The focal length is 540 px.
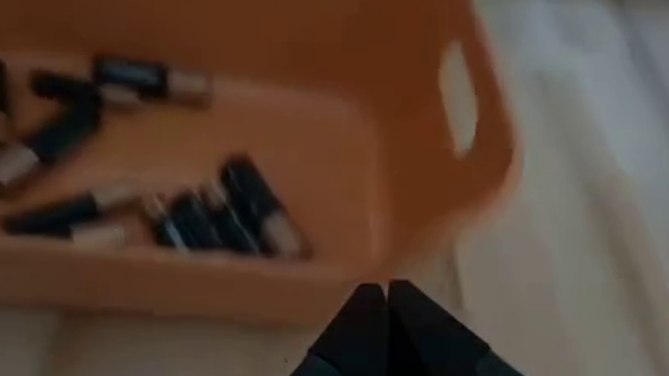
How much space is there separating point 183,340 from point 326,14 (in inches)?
5.72

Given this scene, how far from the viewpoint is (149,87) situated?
227 millimetres

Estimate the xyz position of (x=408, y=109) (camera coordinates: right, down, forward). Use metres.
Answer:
(0.030, -0.032, 0.228)

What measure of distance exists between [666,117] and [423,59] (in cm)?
16.6

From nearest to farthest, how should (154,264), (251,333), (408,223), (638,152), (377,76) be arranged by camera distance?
1. (154,264)
2. (251,333)
3. (408,223)
4. (377,76)
5. (638,152)

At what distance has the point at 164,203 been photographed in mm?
200

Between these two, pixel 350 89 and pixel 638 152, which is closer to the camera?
pixel 350 89

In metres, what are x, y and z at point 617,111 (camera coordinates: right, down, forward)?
(0.150, -0.040, 0.294)

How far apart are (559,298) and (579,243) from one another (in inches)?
1.28

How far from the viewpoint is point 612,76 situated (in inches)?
12.43

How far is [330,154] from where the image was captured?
0.23 m

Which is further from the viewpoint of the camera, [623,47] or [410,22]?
[623,47]

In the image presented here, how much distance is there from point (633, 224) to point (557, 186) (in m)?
0.04

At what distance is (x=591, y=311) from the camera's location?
0.674ft

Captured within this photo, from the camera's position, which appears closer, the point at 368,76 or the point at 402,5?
the point at 402,5

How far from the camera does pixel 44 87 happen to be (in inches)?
8.62

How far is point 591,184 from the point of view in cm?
25.2

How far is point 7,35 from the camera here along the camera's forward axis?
230 mm

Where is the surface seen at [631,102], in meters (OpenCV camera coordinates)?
(0.161, -0.046, 0.303)

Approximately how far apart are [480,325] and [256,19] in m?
0.15

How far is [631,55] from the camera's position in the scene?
0.34 m

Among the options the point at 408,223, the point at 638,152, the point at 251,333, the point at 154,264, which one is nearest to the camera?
the point at 154,264

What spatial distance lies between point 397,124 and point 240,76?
2.99 inches
